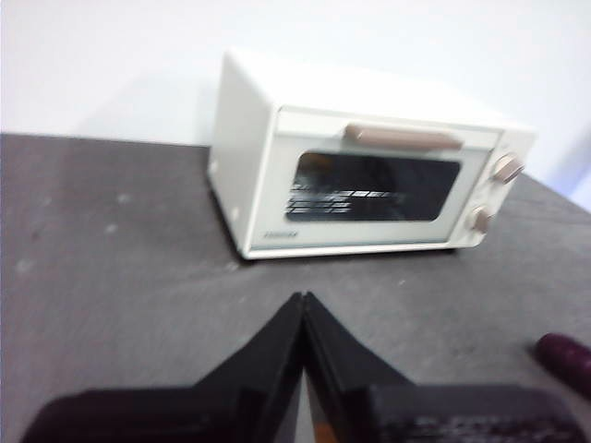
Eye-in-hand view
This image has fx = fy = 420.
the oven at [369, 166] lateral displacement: 0.07m right
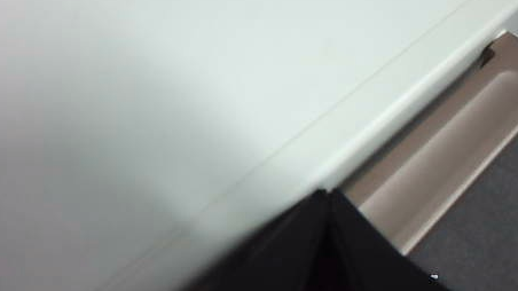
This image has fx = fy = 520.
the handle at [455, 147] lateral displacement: 0.04m right
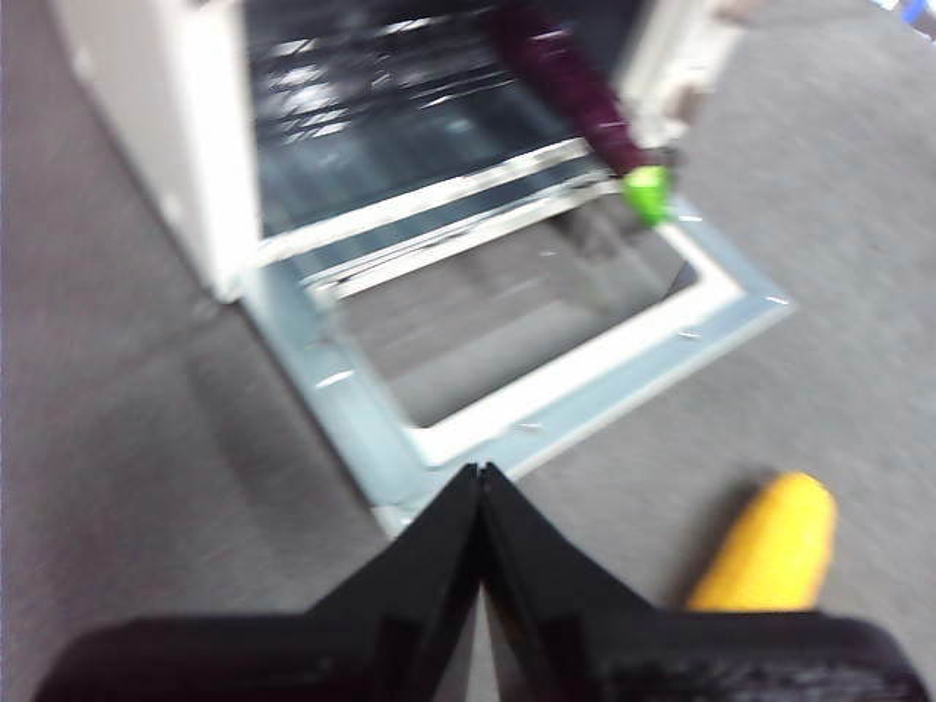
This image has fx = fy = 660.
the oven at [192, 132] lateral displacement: 0.11m left
